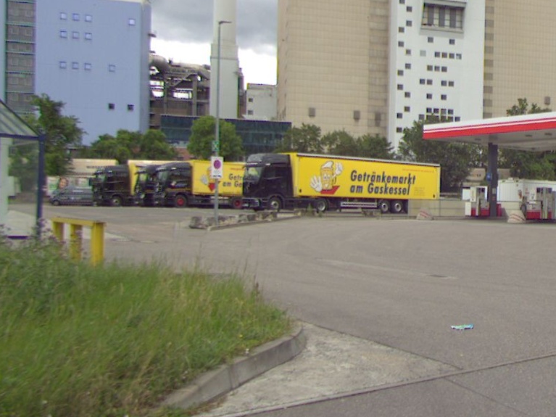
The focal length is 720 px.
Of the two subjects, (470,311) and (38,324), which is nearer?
(38,324)

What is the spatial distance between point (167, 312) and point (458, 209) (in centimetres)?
3992

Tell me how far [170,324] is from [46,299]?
1.01m

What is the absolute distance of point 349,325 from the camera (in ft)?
25.8

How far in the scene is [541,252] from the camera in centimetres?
1781

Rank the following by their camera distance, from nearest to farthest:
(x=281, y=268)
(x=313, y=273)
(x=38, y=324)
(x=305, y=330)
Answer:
1. (x=38, y=324)
2. (x=305, y=330)
3. (x=313, y=273)
4. (x=281, y=268)

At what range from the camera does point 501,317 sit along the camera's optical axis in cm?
842

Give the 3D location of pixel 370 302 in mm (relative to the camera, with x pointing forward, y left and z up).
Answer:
(9681, -1239, -1231)

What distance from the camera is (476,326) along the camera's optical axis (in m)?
7.72

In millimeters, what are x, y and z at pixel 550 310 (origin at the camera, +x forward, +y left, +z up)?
(8919, -3535, -1287)

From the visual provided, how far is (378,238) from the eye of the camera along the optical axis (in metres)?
24.6

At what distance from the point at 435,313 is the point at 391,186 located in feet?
152

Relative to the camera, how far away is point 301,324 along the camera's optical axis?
313 inches

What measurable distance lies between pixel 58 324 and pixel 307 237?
796 inches

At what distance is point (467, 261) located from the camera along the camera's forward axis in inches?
650

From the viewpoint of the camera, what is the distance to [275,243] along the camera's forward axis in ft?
74.9

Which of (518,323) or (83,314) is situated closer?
(83,314)

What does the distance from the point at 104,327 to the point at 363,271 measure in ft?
31.3

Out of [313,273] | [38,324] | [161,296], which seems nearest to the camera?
[38,324]

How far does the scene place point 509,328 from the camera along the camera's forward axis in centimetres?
755

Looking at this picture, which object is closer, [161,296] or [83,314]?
[83,314]

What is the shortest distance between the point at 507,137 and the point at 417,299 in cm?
3451

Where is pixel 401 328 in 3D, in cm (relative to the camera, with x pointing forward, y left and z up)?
(761, -132, -123)
